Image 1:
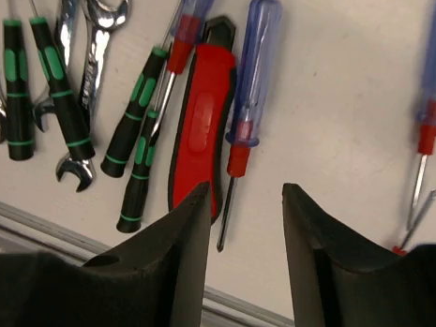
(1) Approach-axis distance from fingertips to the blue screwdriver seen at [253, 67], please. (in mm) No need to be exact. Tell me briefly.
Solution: About 103mm.
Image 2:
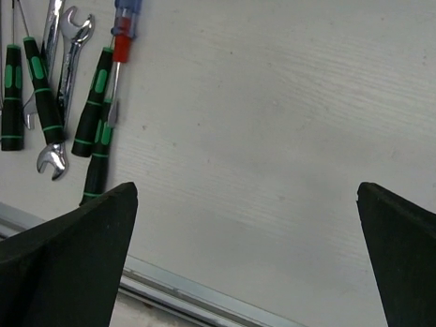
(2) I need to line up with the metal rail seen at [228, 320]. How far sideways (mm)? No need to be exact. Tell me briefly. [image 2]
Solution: Around 17mm to the left.
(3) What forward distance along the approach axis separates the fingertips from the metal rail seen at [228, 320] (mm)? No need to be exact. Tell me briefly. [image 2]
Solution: Roughly 10mm ahead of the tips.
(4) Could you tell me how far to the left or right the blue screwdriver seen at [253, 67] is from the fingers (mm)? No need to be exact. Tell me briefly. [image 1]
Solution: Just about 5mm to the right.
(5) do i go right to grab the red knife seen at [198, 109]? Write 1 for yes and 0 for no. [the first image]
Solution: 0
